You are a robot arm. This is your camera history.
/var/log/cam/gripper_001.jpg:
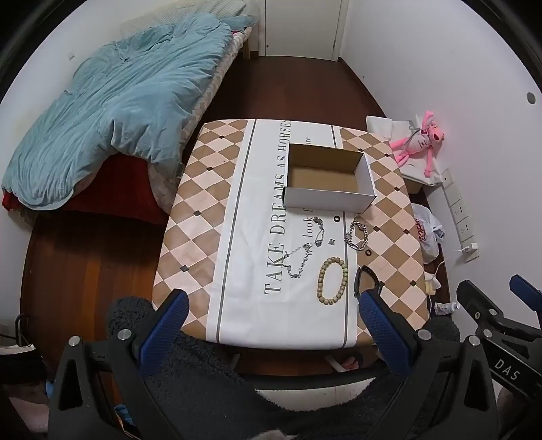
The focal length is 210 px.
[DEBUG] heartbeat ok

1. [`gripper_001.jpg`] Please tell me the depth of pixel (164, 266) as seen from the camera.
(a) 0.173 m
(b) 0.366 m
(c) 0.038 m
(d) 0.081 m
b
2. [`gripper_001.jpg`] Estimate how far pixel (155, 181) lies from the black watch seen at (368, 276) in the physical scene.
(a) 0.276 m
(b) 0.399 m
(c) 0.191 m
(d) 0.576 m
d
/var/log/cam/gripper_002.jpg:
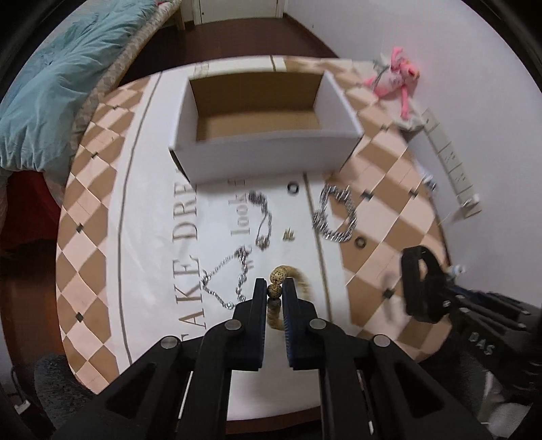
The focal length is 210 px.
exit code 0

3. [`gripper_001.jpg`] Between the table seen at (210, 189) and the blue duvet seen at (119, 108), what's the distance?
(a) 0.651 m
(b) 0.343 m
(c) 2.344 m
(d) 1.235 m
b
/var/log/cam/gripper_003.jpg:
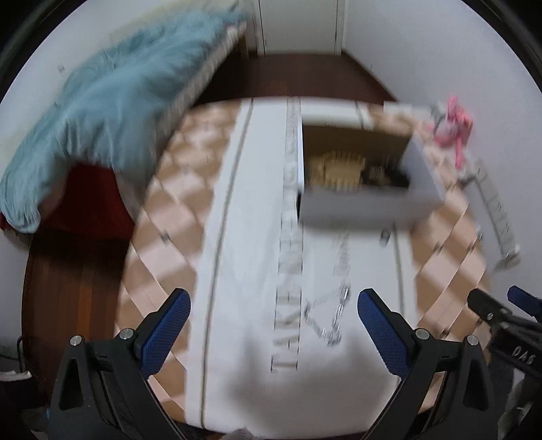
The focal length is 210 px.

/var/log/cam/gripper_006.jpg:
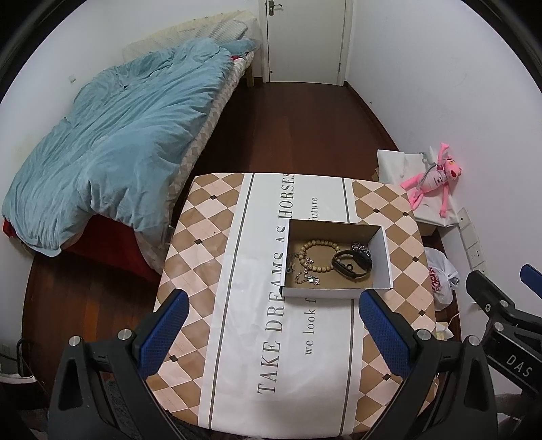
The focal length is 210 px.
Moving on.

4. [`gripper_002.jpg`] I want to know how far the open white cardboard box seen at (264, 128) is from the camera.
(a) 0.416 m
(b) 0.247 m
b
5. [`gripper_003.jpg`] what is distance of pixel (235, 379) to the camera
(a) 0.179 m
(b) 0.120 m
a
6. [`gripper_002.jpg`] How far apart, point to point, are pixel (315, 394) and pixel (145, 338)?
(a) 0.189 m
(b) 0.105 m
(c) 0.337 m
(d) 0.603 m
a
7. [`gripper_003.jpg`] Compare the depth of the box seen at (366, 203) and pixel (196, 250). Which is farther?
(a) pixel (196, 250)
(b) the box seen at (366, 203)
a
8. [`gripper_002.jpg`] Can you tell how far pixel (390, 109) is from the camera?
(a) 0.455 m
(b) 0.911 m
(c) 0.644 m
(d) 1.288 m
c
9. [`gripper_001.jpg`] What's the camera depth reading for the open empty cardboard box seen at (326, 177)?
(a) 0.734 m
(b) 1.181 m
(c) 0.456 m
c
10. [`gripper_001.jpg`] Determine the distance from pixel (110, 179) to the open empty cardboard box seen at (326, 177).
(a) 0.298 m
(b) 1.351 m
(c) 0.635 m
c
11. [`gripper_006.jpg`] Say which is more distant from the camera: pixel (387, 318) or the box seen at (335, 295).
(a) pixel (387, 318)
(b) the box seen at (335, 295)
b
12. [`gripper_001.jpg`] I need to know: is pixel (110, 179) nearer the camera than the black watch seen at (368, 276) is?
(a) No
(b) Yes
a
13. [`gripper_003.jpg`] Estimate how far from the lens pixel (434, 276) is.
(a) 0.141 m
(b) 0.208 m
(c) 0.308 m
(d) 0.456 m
b
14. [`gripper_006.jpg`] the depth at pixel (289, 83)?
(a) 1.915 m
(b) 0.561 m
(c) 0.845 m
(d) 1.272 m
a
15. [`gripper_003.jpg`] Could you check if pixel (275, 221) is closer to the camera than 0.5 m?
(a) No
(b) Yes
b
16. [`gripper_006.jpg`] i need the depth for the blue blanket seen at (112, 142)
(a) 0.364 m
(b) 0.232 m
a
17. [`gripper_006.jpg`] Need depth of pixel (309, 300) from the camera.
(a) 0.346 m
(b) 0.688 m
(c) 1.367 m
a
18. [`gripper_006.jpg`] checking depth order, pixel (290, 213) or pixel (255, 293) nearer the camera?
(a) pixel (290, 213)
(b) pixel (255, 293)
b
